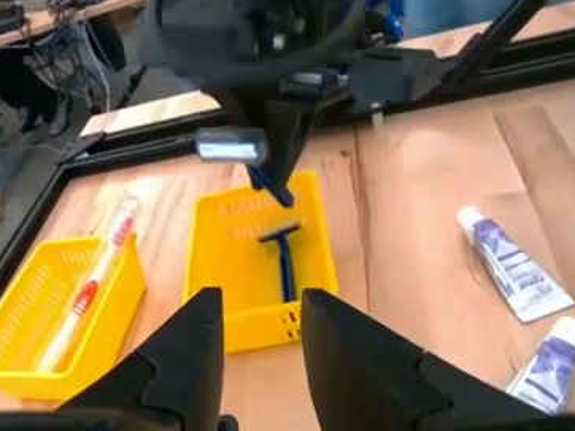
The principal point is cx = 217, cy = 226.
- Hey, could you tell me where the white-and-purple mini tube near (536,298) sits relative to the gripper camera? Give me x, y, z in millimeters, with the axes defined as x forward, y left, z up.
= (347, -217, -49)
